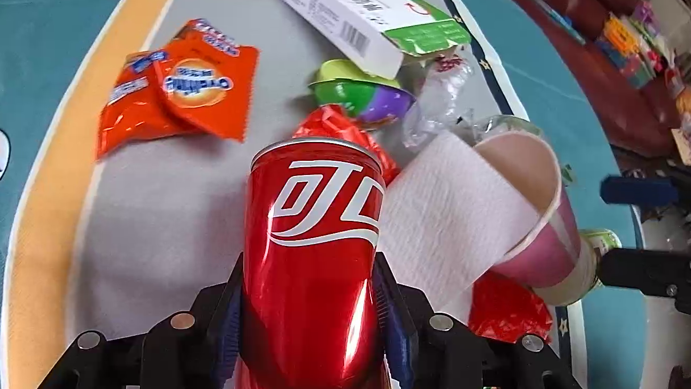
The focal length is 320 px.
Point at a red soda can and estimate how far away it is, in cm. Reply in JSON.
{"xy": [312, 261], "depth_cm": 9.3}
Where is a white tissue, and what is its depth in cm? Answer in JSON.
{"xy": [442, 204], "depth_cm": 14.1}
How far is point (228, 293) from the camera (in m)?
0.09
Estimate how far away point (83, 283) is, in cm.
12.4
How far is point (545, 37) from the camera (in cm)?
41.0
